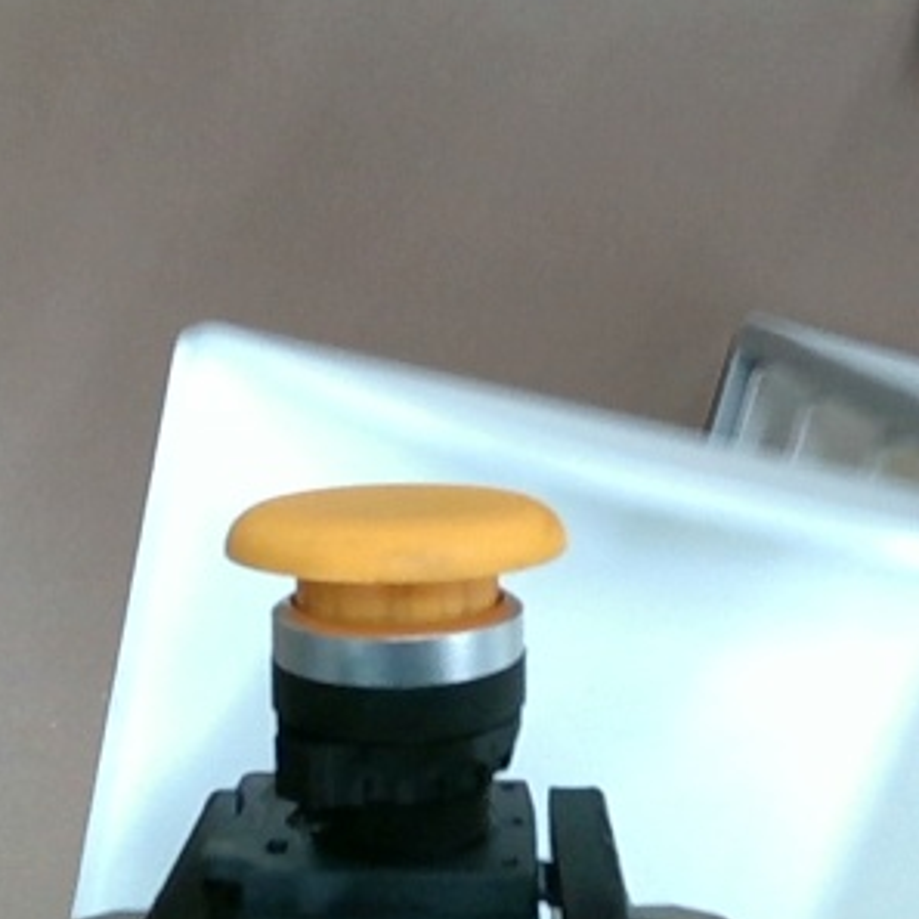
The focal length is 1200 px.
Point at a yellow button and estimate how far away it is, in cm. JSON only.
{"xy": [375, 555], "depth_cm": 13.3}
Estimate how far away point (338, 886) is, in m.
0.130
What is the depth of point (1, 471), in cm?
46.9
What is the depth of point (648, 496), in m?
0.253
